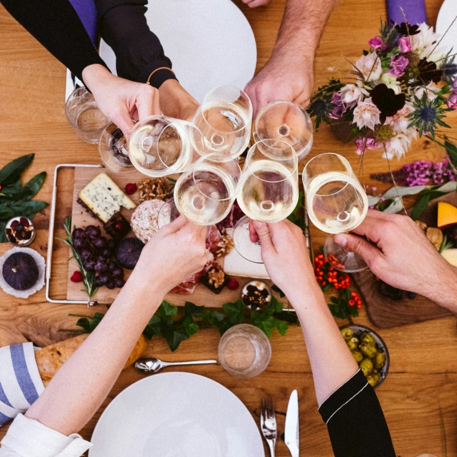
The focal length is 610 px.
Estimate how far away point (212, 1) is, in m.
0.994
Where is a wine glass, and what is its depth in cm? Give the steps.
Position in the image: (265, 191)
Opposite edges: (245, 257), (281, 140)
Size in the image = √((281 - 245)² + (257 - 140)²) = 122 px
True size ≈ 16.9 cm
Distance from the camera = focal length · true size / size in the image = 610 · 16.9 / 122 = 84.5 cm
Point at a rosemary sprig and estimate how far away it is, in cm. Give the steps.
Position in the image: (76, 255)
Opposite edges: (65, 217), (92, 295)
Size in the image = √((92 - 65)² + (295 - 217)²) = 83 px
True size ≈ 12.9 cm
Distance from the camera = focal length · true size / size in the image = 610 · 12.9 / 83 = 94.8 cm
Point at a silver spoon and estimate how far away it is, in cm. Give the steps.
Position in the image: (160, 364)
Opposite edges: (135, 365), (217, 361)
Size in the image = √((217 - 135)² + (365 - 361)²) = 82 px
True size ≈ 12.9 cm
Distance from the camera = focal length · true size / size in the image = 610 · 12.9 / 82 = 96.0 cm
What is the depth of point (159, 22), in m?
1.010
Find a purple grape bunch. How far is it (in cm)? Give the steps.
Position in the image: (98, 256)
Opposite edges: (81, 228), (117, 287)
Size in the image = √((117 - 81)² + (287 - 228)²) = 69 px
True size ≈ 10.9 cm
Distance from the camera = focal length · true size / size in the image = 610 · 10.9 / 69 = 96.4 cm
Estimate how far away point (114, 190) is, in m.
0.982
